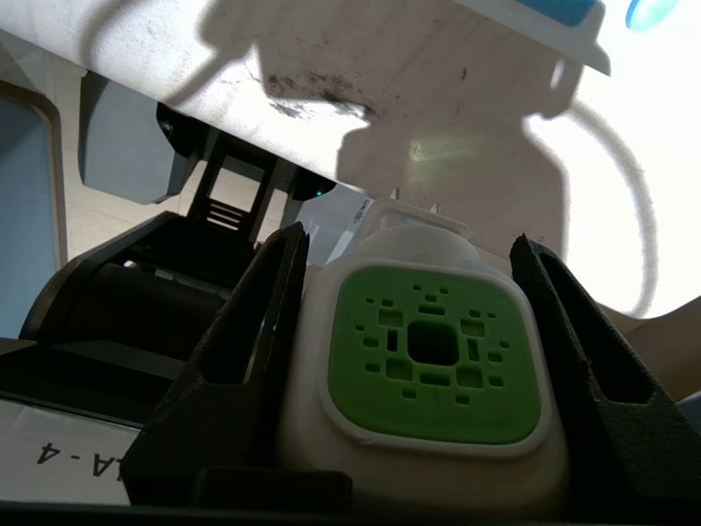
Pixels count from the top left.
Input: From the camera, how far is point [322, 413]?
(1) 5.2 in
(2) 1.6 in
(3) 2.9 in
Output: 3
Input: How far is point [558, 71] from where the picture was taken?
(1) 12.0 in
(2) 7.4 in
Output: 2
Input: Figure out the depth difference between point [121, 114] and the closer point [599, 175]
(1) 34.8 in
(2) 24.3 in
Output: 2
